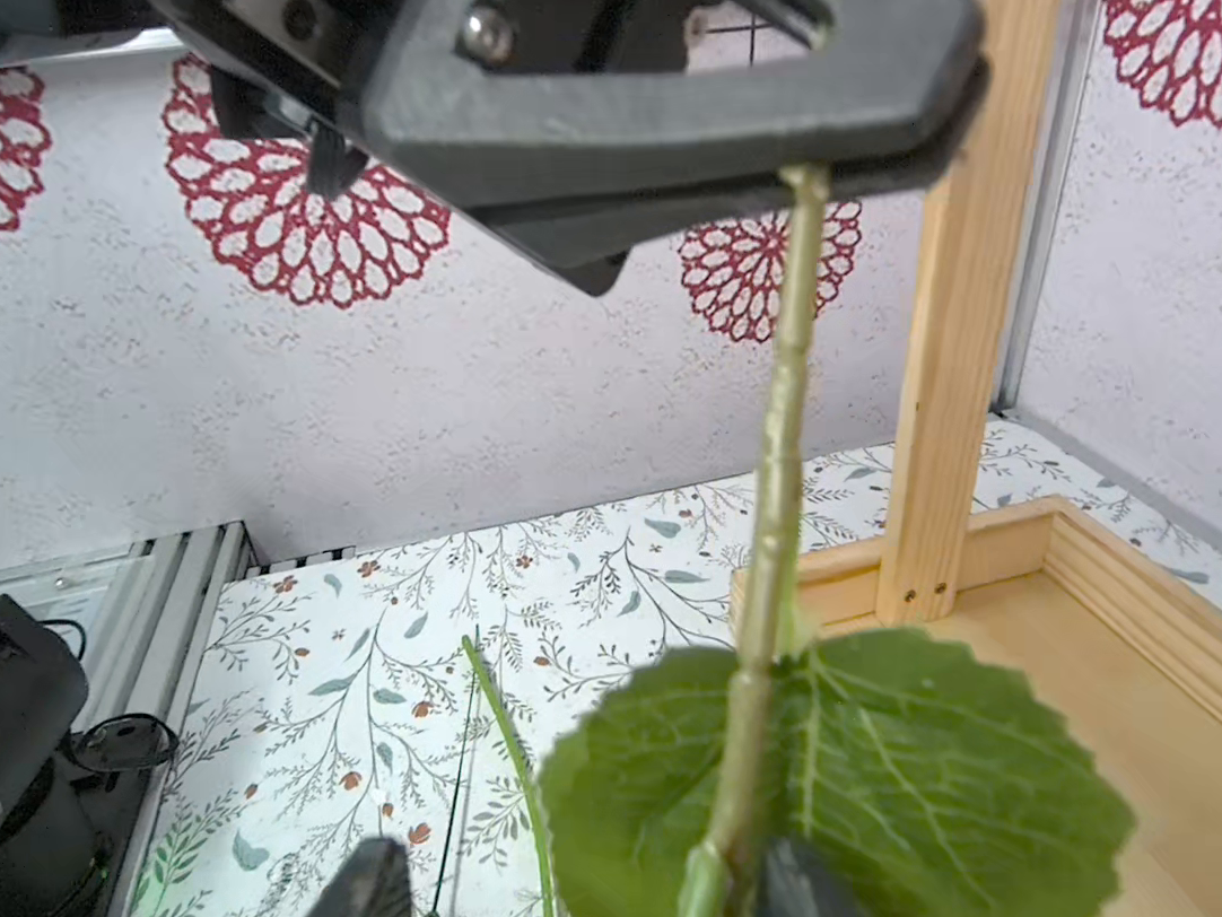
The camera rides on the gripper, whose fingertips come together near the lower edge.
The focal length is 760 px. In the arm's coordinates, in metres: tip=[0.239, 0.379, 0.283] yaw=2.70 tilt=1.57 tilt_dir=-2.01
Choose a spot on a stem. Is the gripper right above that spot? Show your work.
Stem: pixel (518, 759)
Where the gripper would land: (589, 908)
Gap right in the image ≈ -0.059 m
Gap up in the image ≈ 0.247 m
Image right, in the arm's axes = (cos(yaw), sin(yaw)) = (cos(2.70), sin(2.70)) = (-0.904, 0.427)
Image up, in the arm's axes = (-sin(yaw), cos(yaw)) = (-0.427, -0.904)
Move = gap right · image right + gap up · image up = -0.059 · (-0.904, 0.427) + 0.247 · (-0.427, -0.904) = (-0.052, -0.248) m
Target = tip + move = (0.239, 0.379) + (-0.052, -0.248) = (0.187, 0.131) m
Length of the move = √((-0.052)² + (-0.248)²) = 0.253 m
Lined up (within 0.02 m)? 0.253 ≥ 0.02, so no
